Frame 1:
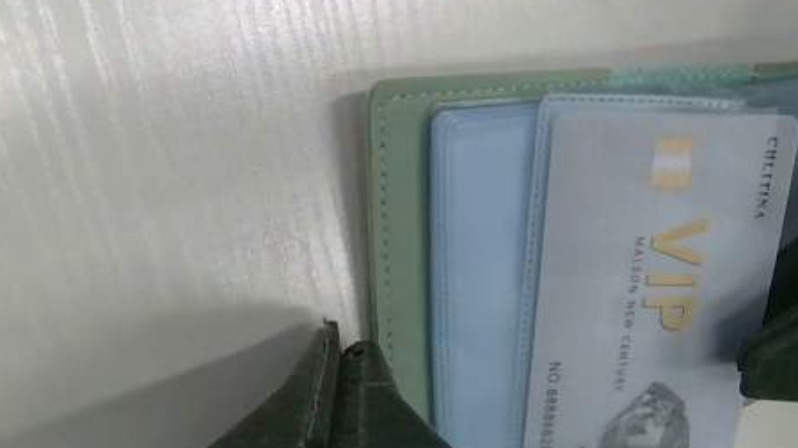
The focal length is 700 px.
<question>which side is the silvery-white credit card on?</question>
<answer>Right</answer>
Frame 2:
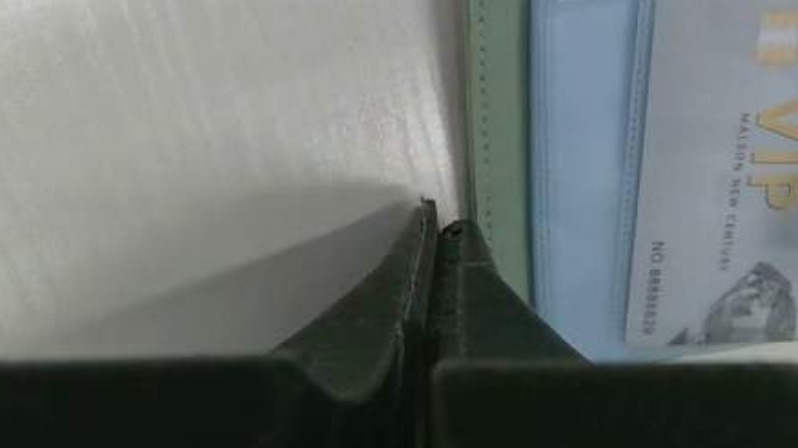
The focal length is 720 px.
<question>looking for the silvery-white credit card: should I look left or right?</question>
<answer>Right</answer>
